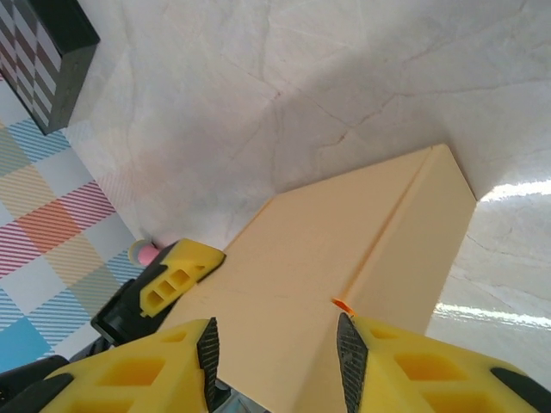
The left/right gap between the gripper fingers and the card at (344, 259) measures 1.1 in to the right.
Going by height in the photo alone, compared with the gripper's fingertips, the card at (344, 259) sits higher.
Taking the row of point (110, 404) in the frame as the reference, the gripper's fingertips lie above it.
